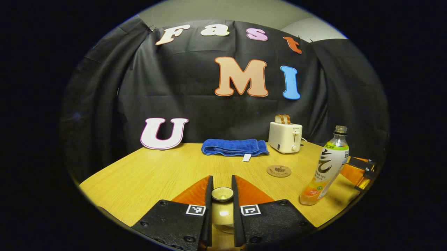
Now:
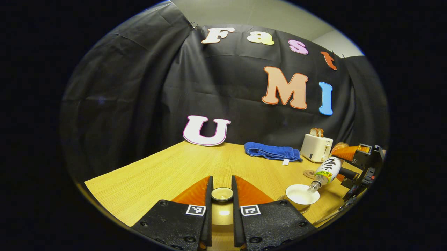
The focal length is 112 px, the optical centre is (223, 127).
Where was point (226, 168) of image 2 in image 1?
[176, 173]
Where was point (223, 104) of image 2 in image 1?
[178, 103]
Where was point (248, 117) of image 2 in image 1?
[204, 113]
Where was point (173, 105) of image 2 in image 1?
[130, 113]
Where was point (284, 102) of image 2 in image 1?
[240, 92]
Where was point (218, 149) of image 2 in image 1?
[174, 152]
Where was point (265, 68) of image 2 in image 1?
[216, 59]
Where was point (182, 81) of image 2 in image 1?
[136, 86]
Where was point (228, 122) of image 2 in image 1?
[185, 120]
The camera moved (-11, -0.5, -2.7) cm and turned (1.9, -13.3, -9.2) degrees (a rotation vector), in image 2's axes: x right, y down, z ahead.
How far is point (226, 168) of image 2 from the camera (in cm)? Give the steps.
Same point in image 1: (176, 173)
Lens distortion: too large to triangulate
Depth ≈ 35.8 cm
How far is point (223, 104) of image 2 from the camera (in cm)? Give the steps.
Same point in image 1: (178, 103)
Lens distortion: too large to triangulate
Depth ≈ 77.6 cm
